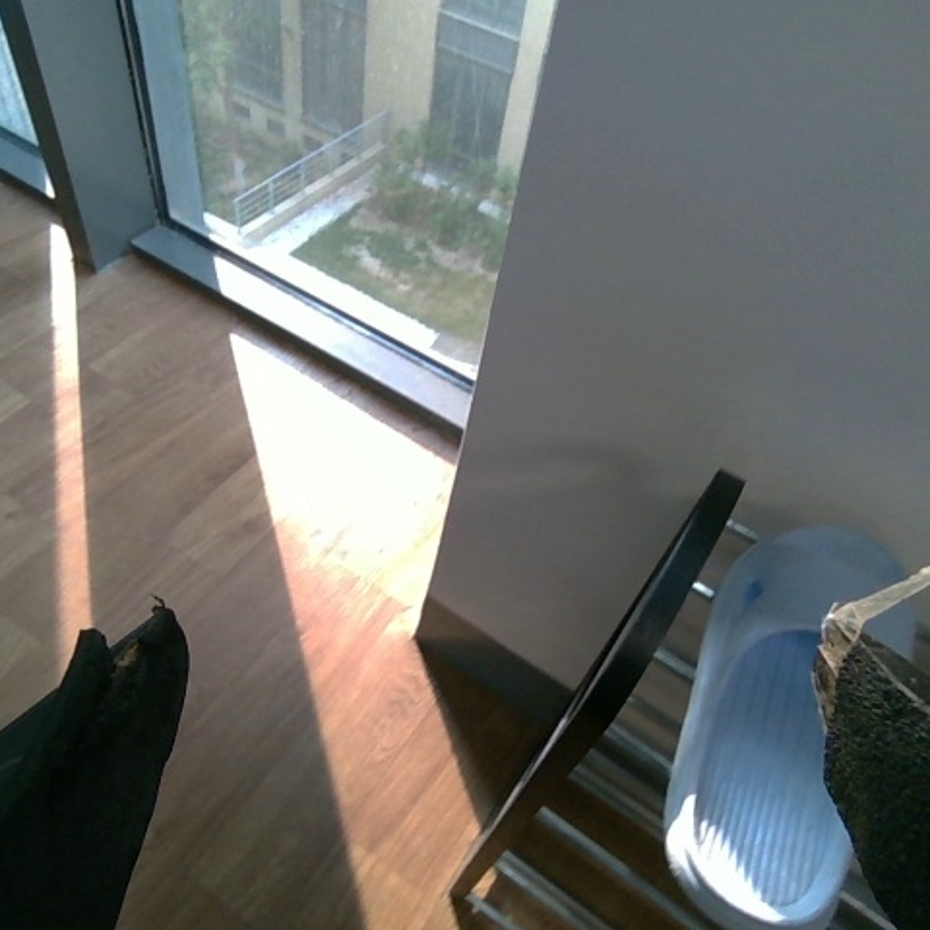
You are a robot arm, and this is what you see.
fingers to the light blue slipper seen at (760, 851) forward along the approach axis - 14 cm
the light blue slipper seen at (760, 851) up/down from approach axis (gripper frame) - Down by 25 cm
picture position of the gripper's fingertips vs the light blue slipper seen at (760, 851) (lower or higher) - Higher
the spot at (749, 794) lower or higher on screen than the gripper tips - Lower
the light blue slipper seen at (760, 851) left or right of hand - Right
